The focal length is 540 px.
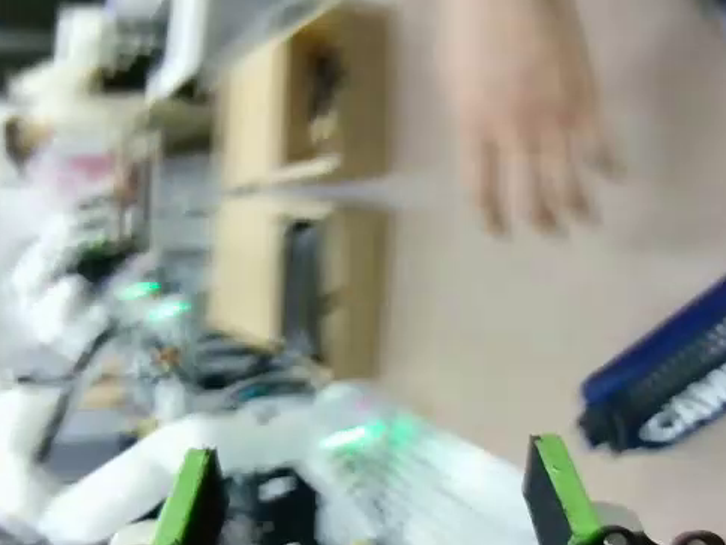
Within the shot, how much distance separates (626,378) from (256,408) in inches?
30.83

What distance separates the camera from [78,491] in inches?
31.73

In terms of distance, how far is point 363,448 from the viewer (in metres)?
1.015

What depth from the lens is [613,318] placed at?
0.440 metres

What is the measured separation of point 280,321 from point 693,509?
0.654 metres

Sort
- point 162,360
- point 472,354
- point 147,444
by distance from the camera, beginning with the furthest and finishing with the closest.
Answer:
point 162,360, point 147,444, point 472,354

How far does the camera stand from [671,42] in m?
0.376

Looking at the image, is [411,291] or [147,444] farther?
[147,444]

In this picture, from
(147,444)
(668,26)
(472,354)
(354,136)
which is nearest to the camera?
(668,26)

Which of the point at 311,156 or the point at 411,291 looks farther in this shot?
the point at 311,156

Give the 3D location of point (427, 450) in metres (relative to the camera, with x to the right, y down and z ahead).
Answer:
(0.111, 0.296, 0.877)

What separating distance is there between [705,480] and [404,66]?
59.5cm

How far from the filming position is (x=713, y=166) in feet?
1.166

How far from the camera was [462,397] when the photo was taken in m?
0.611

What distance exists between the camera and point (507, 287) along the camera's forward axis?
0.551 m

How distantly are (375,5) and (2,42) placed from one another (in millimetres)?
5928

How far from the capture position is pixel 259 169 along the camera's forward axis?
2.905ft

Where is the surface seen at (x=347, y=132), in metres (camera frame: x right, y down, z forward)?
(-0.019, -0.179, 0.682)

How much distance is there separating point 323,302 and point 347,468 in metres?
0.410

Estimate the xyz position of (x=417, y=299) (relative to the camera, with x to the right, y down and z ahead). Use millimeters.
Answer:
(69, 33, 683)

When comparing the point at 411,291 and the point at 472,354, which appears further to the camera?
the point at 411,291

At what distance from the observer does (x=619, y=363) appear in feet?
1.256

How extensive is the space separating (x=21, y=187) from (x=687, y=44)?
5728 mm
